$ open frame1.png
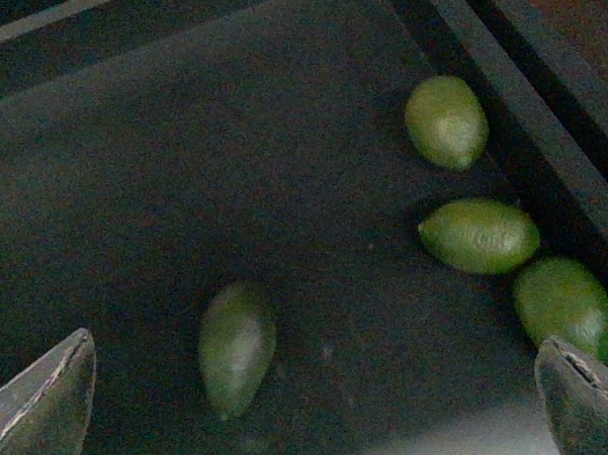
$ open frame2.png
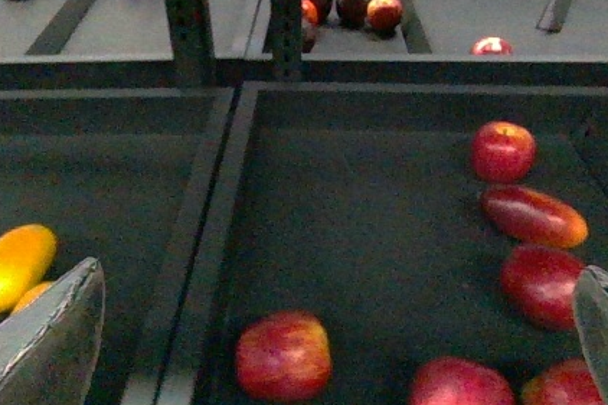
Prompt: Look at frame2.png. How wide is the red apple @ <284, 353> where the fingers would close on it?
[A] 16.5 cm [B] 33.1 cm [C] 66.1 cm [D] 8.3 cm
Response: D

